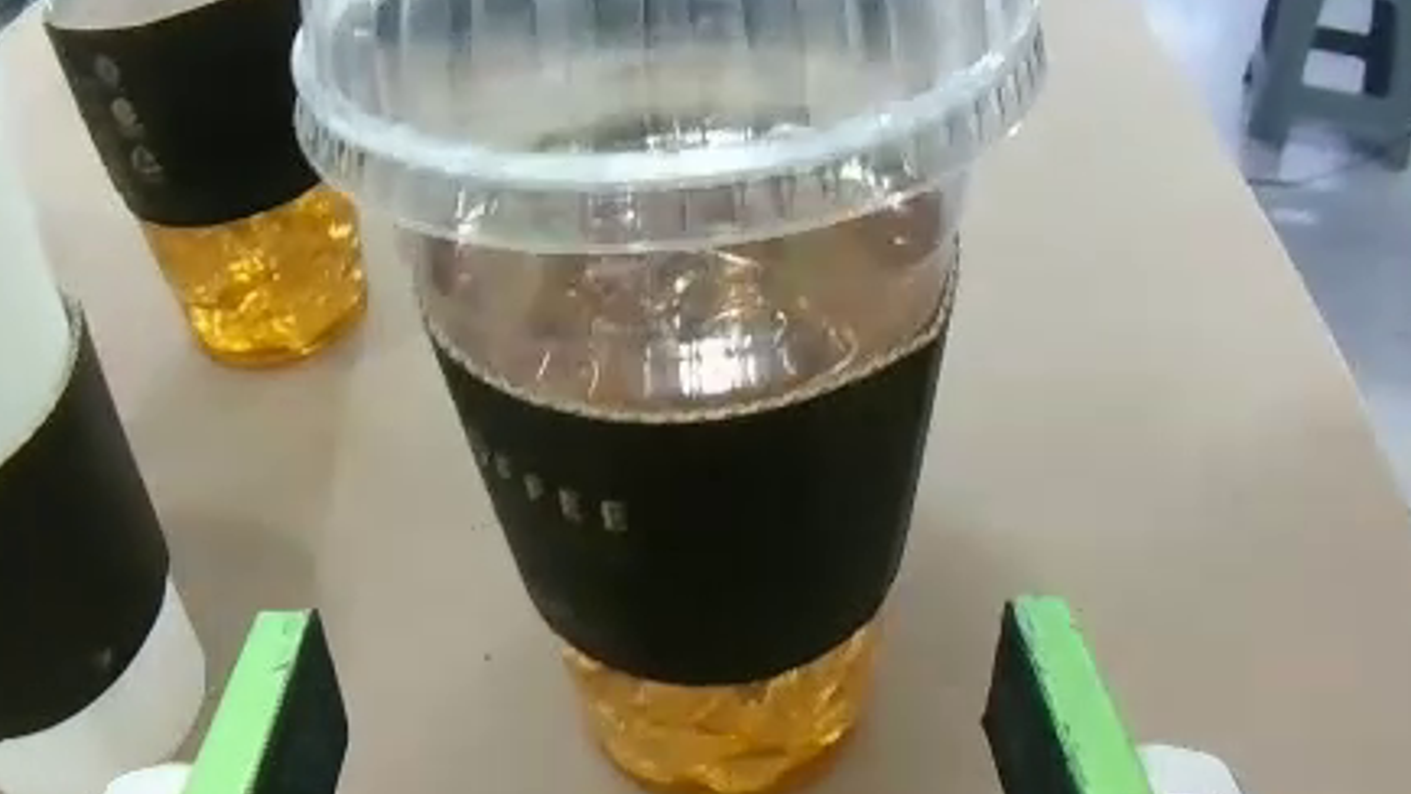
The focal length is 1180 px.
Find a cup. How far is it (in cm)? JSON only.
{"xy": [674, 73], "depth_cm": 10.9}
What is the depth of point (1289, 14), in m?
1.915
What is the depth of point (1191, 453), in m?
0.269
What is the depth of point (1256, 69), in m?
2.104
